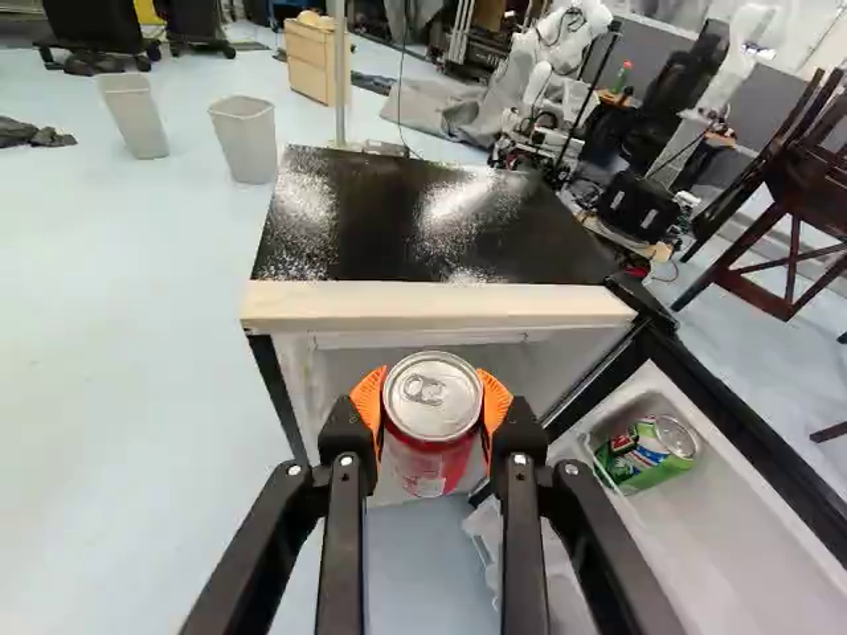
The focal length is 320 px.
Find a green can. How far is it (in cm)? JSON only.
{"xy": [657, 449], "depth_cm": 34.1}
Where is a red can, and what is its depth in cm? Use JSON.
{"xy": [433, 389], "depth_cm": 16.1}
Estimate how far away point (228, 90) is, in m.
2.86
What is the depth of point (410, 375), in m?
0.17
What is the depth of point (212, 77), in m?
3.03
